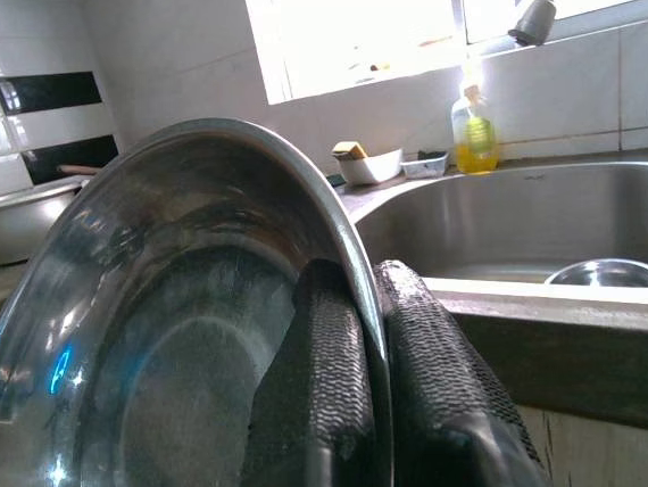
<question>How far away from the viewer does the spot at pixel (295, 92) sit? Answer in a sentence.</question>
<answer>Relative to the camera, the spot at pixel (295, 92) sits at a depth of 112.1 centimeters.</answer>
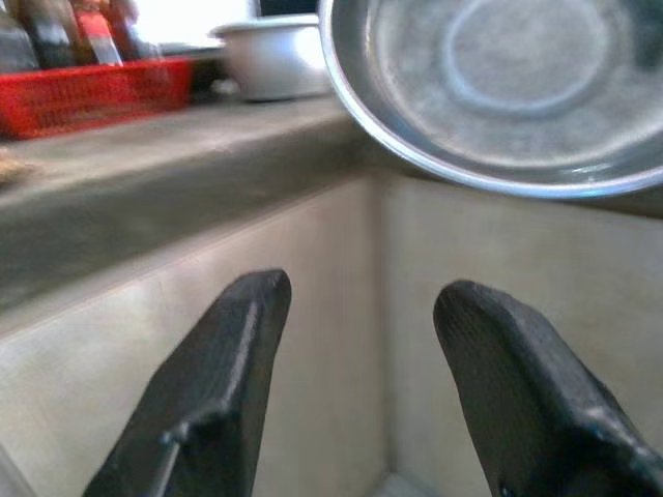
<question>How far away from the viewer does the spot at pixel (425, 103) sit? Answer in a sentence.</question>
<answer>Relative to the camera, the spot at pixel (425, 103) sits at a depth of 17.6 centimeters.</answer>
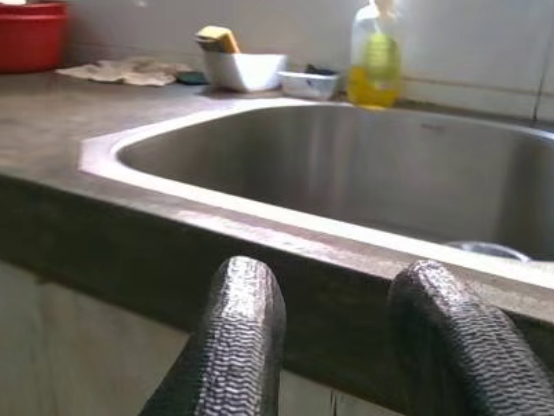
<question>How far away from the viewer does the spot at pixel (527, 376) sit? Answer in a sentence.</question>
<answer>Relative to the camera, the spot at pixel (527, 376) sits at a depth of 6.5 centimeters.</answer>
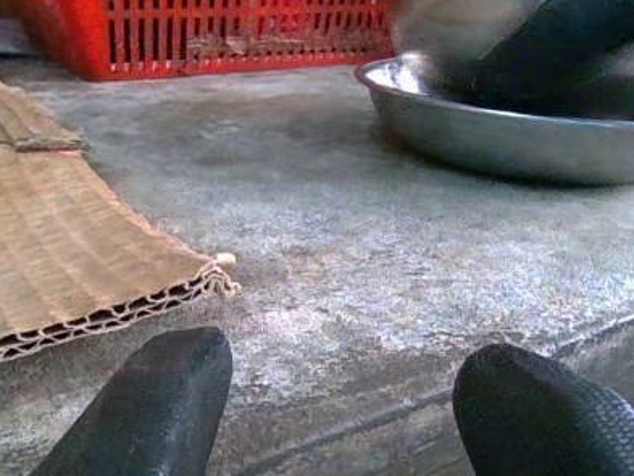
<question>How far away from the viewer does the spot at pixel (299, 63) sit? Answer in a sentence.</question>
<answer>Relative to the camera, the spot at pixel (299, 63) sits at a depth of 49.8 centimeters.</answer>
